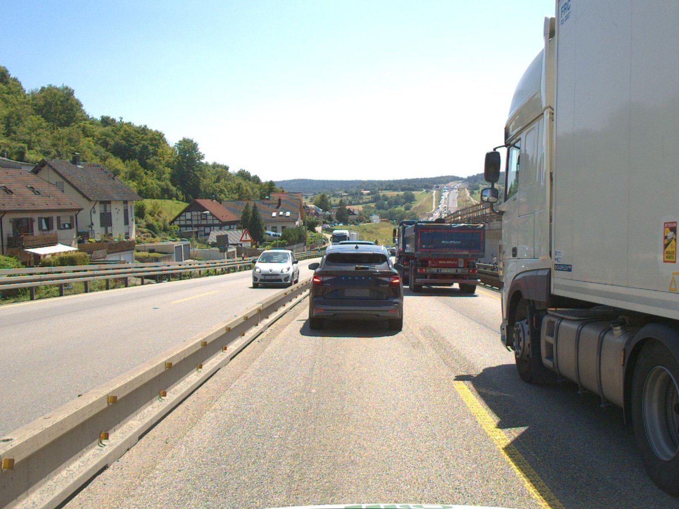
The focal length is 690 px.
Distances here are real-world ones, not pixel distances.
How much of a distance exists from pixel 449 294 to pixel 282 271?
7.34m

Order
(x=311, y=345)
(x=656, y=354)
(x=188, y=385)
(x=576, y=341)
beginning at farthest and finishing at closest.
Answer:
(x=311, y=345) > (x=188, y=385) > (x=576, y=341) > (x=656, y=354)

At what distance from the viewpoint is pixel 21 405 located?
268 inches

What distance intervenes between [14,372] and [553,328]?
6515 millimetres

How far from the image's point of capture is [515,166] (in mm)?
8934

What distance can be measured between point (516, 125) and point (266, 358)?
4582 mm

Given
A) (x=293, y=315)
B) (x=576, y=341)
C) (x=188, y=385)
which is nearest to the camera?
(x=576, y=341)

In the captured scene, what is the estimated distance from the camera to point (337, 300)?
1226 cm

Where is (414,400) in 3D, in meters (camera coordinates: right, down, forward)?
(0.77, 1.43, 7.01)

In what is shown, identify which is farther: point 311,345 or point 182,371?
point 311,345

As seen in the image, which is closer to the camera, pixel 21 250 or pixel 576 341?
pixel 576 341

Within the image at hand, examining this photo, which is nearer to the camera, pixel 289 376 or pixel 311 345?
pixel 289 376

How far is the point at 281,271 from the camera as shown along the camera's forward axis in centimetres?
2836

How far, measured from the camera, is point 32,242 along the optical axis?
6082 centimetres

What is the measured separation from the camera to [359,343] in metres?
11.4

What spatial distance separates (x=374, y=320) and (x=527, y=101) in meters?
5.61

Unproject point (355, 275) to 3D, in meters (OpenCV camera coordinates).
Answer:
(0.29, 0.36, 12.16)

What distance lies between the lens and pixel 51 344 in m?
11.1

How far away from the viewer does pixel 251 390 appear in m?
7.51

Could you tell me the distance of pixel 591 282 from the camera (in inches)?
223

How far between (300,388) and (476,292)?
19004 mm

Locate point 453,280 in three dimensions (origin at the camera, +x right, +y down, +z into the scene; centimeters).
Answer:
(411, 89, 2456)

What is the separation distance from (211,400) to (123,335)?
5.85 metres
